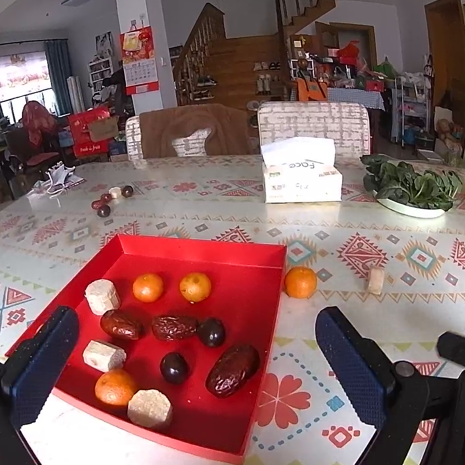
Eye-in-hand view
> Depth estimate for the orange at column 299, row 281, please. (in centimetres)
about 27.4cm
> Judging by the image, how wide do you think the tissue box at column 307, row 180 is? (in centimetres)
about 7.3cm
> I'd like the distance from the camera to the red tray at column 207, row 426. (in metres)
about 0.176m
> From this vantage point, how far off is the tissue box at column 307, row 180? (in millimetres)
about 448mm
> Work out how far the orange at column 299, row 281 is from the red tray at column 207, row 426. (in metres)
about 0.168m
